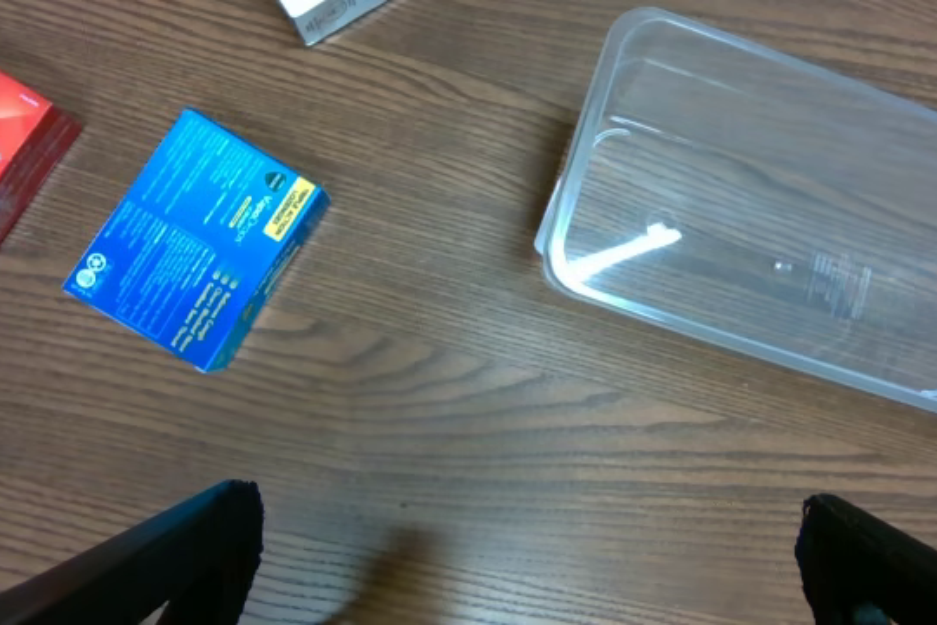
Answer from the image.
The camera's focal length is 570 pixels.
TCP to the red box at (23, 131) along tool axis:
22 centimetres
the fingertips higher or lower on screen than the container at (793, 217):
lower
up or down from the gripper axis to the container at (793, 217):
down
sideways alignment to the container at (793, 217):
right 17 centimetres
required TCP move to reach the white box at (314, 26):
left 12 centimetres; up 8 centimetres; forward 27 centimetres
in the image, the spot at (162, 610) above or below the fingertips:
below
